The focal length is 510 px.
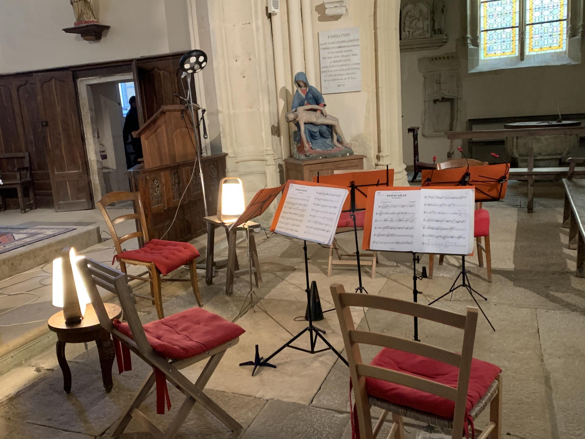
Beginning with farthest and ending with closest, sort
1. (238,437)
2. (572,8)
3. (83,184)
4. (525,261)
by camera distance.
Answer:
(572,8), (83,184), (525,261), (238,437)

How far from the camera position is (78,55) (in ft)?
24.7

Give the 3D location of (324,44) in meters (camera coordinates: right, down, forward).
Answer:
(0.39, -2.14, 6.19)

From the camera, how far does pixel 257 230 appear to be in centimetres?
610

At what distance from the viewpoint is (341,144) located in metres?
5.80

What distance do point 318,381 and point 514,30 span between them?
9964mm

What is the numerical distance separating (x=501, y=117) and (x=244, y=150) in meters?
6.28

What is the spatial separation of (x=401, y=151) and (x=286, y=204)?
4.14m

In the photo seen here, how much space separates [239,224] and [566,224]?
148 inches

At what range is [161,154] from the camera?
476 centimetres

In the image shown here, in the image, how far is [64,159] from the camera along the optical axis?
26.1 ft

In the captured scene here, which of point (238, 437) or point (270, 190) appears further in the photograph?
point (270, 190)

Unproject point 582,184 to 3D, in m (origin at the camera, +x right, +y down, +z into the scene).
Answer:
(2.64, -0.32, 4.63)

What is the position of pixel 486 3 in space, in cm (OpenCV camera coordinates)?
(394, -438, 1029)

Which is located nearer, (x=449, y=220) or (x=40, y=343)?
(x=449, y=220)

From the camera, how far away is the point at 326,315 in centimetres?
350

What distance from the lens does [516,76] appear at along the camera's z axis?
393 inches

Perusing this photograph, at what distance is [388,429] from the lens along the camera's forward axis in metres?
2.27

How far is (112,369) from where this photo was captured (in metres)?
3.01

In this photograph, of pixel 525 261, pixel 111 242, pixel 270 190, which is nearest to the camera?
pixel 270 190

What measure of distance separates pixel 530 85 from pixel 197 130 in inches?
286

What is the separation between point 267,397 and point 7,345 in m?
1.77

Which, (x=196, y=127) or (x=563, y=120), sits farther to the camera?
(x=563, y=120)
